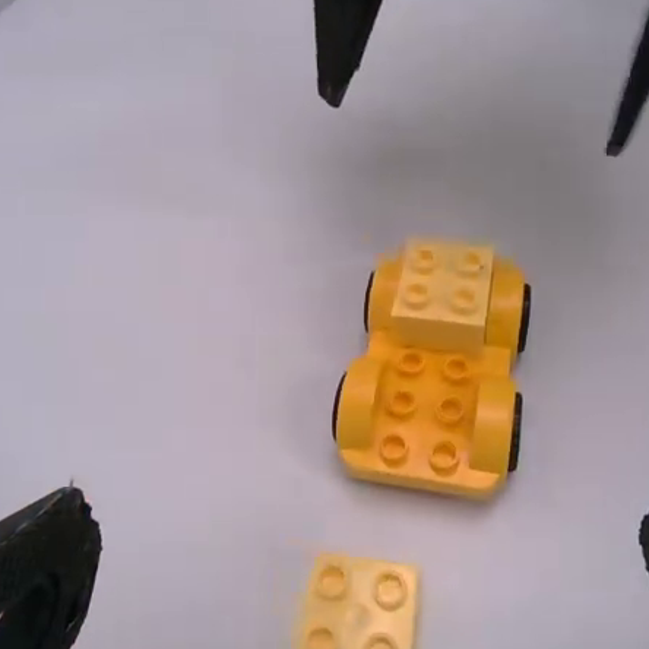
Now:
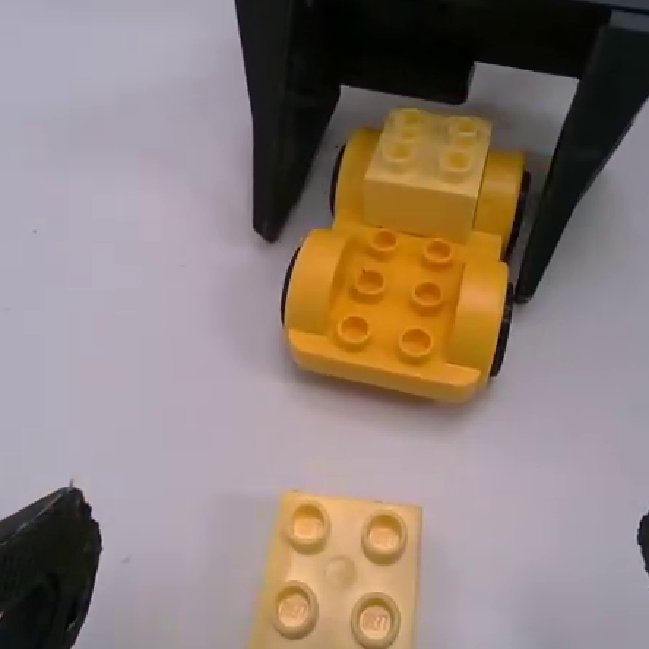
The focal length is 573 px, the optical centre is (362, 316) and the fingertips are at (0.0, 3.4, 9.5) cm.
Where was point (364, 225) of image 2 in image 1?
[394, 347]
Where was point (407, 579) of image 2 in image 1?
[406, 623]
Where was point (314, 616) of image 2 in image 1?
out of view
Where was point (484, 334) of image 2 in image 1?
[499, 441]
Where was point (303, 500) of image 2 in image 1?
[329, 562]
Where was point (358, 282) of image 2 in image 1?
[393, 402]
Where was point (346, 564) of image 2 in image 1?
[360, 610]
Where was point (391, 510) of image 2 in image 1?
[395, 569]
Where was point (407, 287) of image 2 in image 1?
[433, 403]
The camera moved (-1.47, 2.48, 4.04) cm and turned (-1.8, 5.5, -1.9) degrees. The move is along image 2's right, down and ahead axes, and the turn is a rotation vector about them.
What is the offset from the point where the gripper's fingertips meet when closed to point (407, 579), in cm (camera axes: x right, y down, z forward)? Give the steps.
Same point in image 1: (406, 623)
Lens distortion: small
With the camera's turn undone = (406, 623) rotated by (1.8, -5.5, 1.9) degrees = (341, 600)
Parallax in x = 341 - 407 = -66 px
Pixels from centre = 341 - 362 = -21 px
Depth = (focal length * move right - pixels from centre * move ahead) / parallax = (573 * (-1.47) - (-21) * 4.04) / (-66) = (-842.31 - (-84.84)) / (-66) = -757.47 / (-66) = 11.5 cm
Right of the camera = (x - centre x) * depth / focal length = (407 - 362) * 11.5 / 573 = 0.9 cm
Down from the camera = (y - centre y) * depth / focal length = (579 - 316) * 11.5 / 573 = 5.3 cm
From the fingertips = (right, down, depth) - fingertips = (0.9, 5.3, 11.5) - (0.0, 3.4, 9.5) = (0.9, 1.9, 2.0) cm
Between the fingers? no
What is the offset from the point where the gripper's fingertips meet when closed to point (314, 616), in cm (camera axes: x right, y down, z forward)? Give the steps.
Same point in image 1: out of view, so can't triangulate
Depth: about 10.9 cm
Right of the camera = (x - centre x) * depth / focal length = (314 - 362) * 10.9 / 573 = -0.9 cm
Down from the camera = (y - centre y) * depth / focal length = (616 - 316) * 10.9 / 573 = 5.7 cm
From the fingertips = (right, down, depth) - fingertips = (-0.9, 5.7, 10.9) - (0.0, 3.4, 9.5) = (-0.9, 2.3, 1.4) cm
Between the fingers? no
